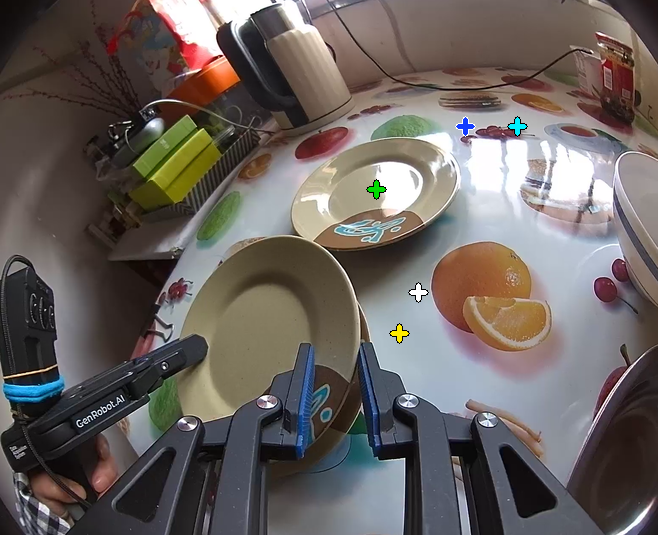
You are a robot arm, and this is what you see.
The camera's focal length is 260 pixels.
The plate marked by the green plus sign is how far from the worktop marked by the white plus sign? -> 0.104m
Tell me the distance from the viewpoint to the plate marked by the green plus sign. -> 0.218m
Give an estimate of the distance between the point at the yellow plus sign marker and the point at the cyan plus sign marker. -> 0.269m
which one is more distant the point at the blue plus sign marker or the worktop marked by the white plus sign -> the point at the blue plus sign marker
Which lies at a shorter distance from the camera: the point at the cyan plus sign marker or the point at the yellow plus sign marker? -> the point at the yellow plus sign marker
